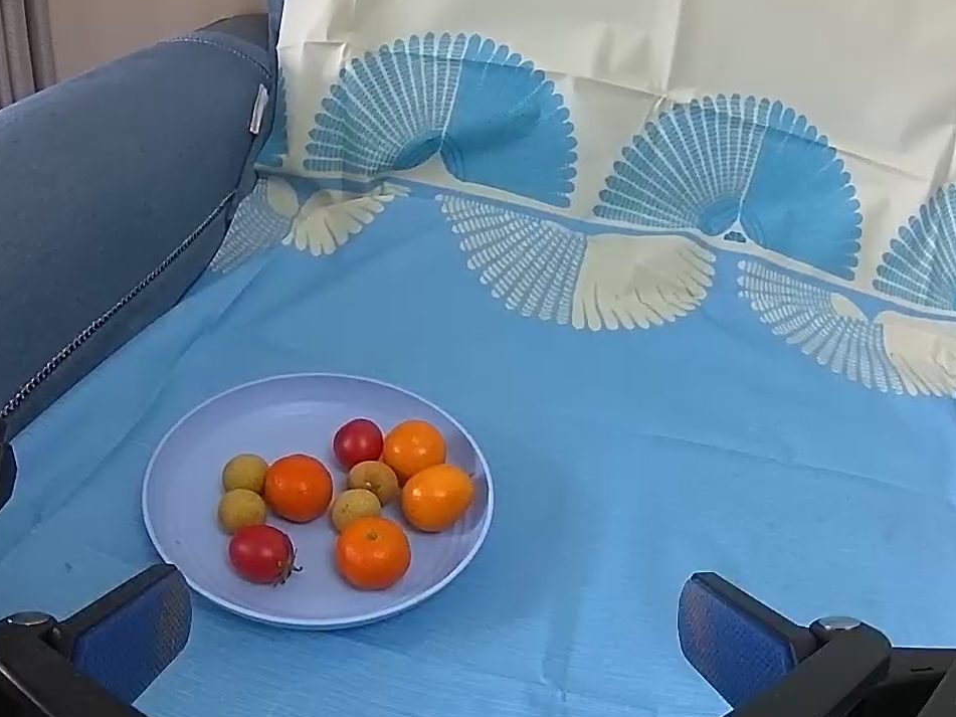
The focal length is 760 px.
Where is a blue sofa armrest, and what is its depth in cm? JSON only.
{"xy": [93, 197], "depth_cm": 47.8}
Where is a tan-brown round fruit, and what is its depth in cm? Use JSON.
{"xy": [379, 479], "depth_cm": 41.2}
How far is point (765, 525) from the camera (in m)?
0.432
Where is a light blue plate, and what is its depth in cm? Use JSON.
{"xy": [278, 415], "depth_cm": 46.6}
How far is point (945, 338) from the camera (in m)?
0.594
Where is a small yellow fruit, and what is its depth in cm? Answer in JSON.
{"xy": [244, 475], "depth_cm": 40.8}
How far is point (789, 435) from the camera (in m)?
0.498
